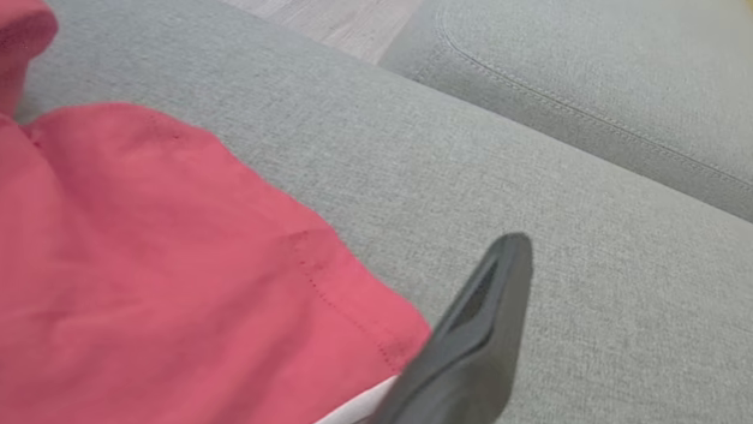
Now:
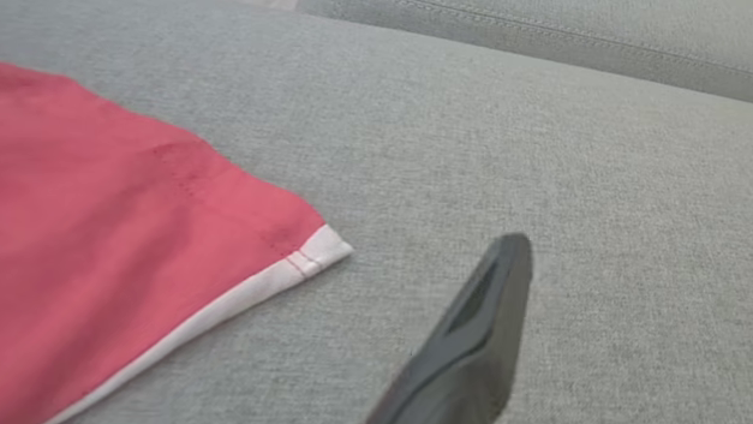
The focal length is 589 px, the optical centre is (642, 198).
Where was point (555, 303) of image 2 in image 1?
out of view
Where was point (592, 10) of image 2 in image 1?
[664, 119]
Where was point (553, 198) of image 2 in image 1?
[633, 339]
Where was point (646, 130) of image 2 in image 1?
[716, 271]
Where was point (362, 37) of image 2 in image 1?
[465, 121]
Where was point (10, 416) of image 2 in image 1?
out of view
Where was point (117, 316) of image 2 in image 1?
[237, 417]
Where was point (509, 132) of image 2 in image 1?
[596, 255]
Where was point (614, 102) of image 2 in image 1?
[686, 233]
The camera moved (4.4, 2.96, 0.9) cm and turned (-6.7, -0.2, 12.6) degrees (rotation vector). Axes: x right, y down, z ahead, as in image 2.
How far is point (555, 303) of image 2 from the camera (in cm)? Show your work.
Same point in image 1: out of view, so can't triangulate
Estimated depth ≈ 20.2 cm
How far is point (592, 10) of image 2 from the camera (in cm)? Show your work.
Same point in image 1: (664, 119)
Lens distortion: small
With the camera's turn undone = (664, 119) rotated by (6.7, 0.2, -12.6) degrees = (641, 45)
Disparity in x = 641 − 592 = 49 px
Pixels from centre = 641 − 642 = -1 px
Depth = (focal length × move right − pixels from centre × move ahead) / disparity = (589 × 4.4 − (-1) × 0.9) / 49 = (2591.6 − (-0.9)) / 49 = 2592.5 / 49 = 52.9 cm
